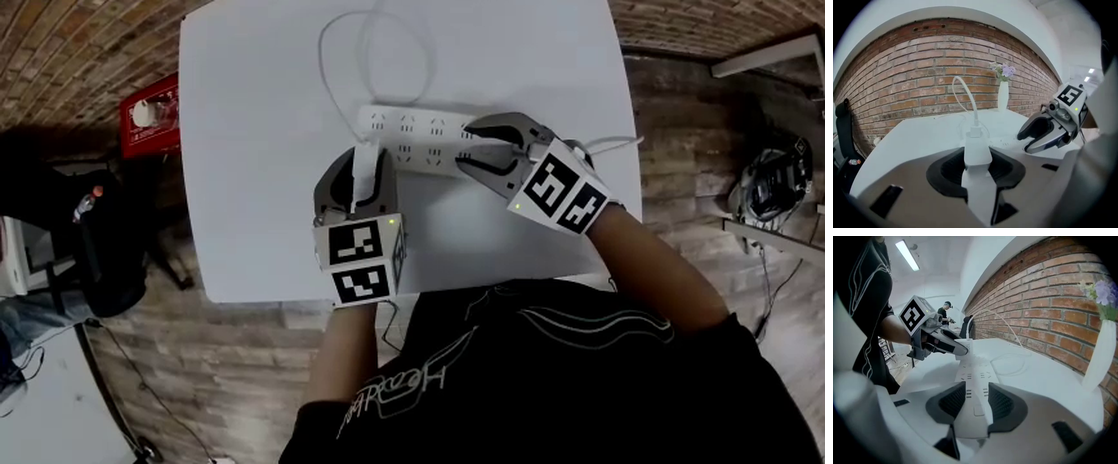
> What's the distance to the spot at <924, 90> from the camera position?
about 13.6 in
> the charger at <976, 149> vs the spot at <1032, 98>, which is further away
the spot at <1032, 98>
> distance from camera to the spot at <933, 140>?
about 8.1 in
> Tell me how far it is between the spot at <933, 140> and the charger at <976, 149>.
about 7.9 in
> quick check: the spot at <972, 167> or the spot at <980, 70> closer to cam?
the spot at <972, 167>
> Need depth of the spot at <929, 65> from the camera.
about 12.0 in
> Estimate the distance from the camera to the spot at <931, 120>.
about 13.5 in
